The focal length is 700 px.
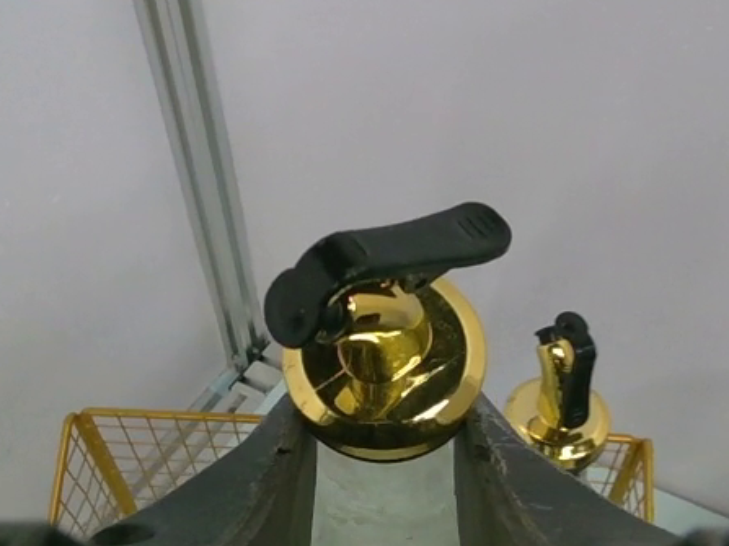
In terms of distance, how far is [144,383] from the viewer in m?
0.597

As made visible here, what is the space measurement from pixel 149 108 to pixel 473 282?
26.0 cm

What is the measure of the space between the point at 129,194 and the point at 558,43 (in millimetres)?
313

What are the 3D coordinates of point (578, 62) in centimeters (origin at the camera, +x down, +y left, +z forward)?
(-11.0, -11.3, 37.2)

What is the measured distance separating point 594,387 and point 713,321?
11.1cm

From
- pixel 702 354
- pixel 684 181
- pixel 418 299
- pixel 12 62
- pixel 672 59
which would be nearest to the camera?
pixel 418 299

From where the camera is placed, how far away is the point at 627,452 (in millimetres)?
313

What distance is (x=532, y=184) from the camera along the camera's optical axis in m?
0.431

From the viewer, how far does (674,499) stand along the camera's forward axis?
1.735 feet

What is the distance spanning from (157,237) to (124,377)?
0.387 feet

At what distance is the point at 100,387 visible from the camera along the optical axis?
54.9 centimetres

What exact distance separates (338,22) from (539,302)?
0.225 meters

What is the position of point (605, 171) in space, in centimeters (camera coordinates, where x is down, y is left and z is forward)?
(-5.8, -13.9, 40.1)

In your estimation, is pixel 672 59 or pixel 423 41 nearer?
pixel 672 59

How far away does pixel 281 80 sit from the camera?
0.484 m

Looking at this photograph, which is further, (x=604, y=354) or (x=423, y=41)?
(x=604, y=354)

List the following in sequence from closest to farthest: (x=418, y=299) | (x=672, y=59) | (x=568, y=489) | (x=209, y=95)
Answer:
(x=568, y=489), (x=418, y=299), (x=672, y=59), (x=209, y=95)

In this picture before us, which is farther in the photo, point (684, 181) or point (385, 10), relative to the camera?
point (385, 10)

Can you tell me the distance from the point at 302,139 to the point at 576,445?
341 mm

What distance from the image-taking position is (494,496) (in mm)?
88

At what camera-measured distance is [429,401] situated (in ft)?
0.370

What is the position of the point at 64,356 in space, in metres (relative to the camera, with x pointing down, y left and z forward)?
(0.060, 0.214, 0.509)

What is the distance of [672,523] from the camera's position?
1.686 feet
